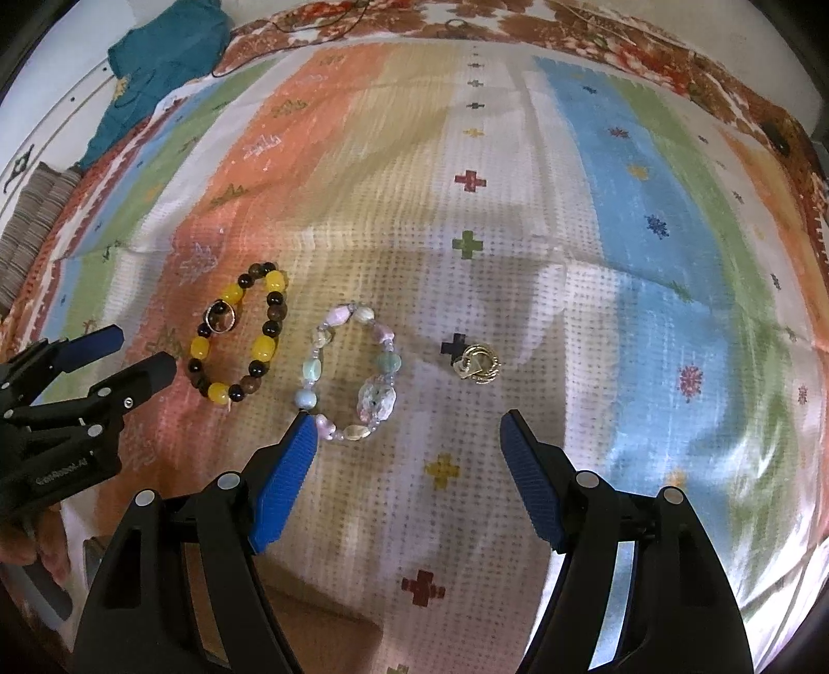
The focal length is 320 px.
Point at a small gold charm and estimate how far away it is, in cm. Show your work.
Location: (479, 363)
Edge pixels: (464, 350), (493, 379)
Size in pixels = √((493 - 464)² + (379 - 350)²) = 41 px
Actual size ≈ 1.9 cm
Distance = focal length · actual size / size in pixels = 320 · 1.9 / 41 = 14.8 cm
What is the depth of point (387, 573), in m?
0.116
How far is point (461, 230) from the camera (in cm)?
16.9
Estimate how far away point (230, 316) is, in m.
0.171
